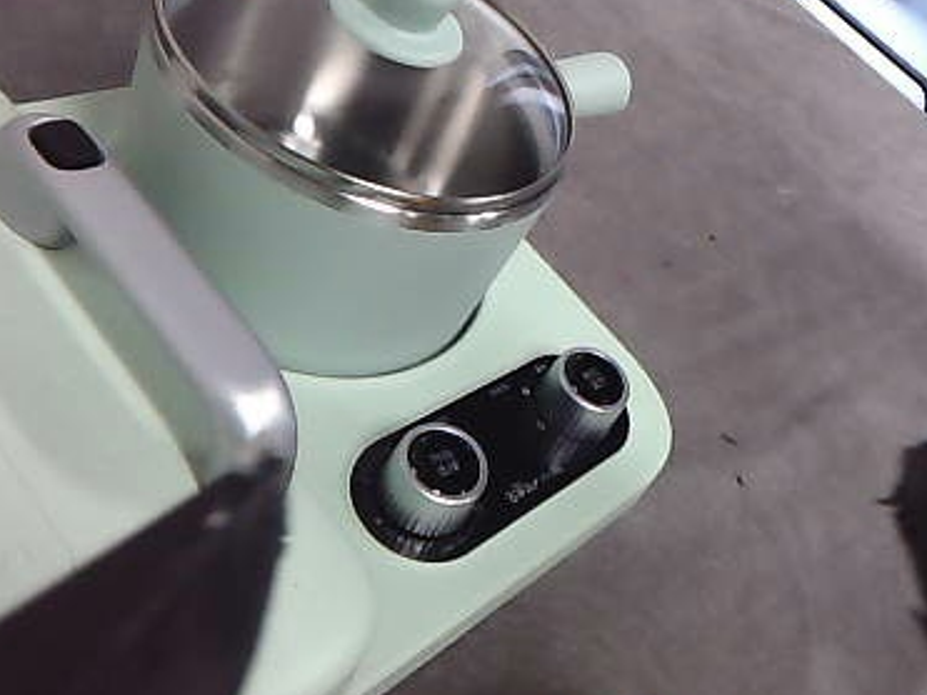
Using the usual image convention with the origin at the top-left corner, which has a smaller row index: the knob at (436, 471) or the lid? the lid
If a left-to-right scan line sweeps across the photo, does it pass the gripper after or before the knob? after
